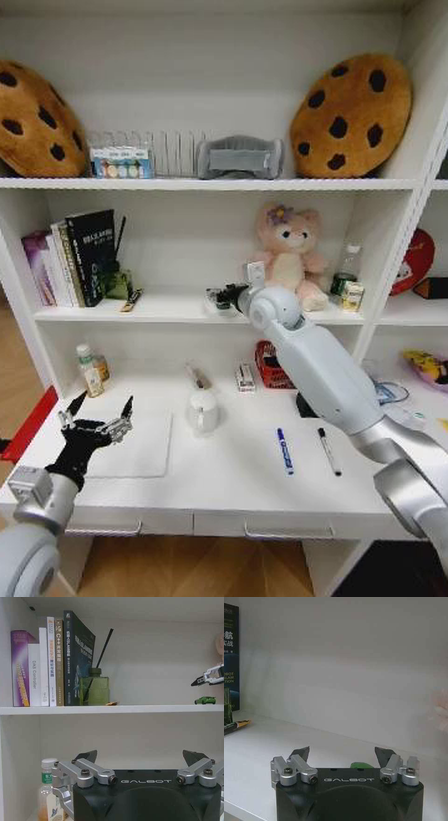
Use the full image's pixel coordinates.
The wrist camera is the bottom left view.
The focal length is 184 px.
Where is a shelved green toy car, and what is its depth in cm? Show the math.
Position in the image: (205, 700)
Edge pixels: (194, 700), (215, 700)
Apparent span = 215 - 194 = 21 px
Physical span ~ 6.8 cm
Depth = focal length * physical span / apparent span = 184 * 6.8 / 21 = 59.6 cm
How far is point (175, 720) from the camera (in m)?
0.723
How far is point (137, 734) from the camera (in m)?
0.710
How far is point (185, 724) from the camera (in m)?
0.727
